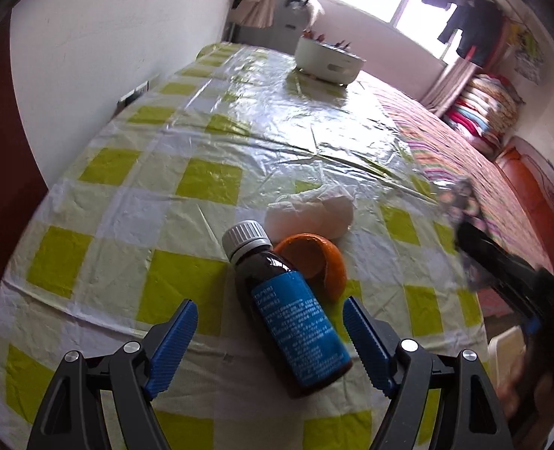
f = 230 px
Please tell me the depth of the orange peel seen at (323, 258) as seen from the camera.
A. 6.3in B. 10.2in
A. 6.3in
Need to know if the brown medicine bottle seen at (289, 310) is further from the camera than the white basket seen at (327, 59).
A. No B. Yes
A. No
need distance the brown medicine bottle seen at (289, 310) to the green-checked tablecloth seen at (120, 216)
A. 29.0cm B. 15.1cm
B. 15.1cm
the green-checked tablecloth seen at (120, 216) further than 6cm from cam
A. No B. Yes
B. Yes
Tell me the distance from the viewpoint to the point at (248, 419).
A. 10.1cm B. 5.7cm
A. 10.1cm
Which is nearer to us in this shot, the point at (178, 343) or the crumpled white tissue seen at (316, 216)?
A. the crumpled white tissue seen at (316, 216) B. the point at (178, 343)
B. the point at (178, 343)
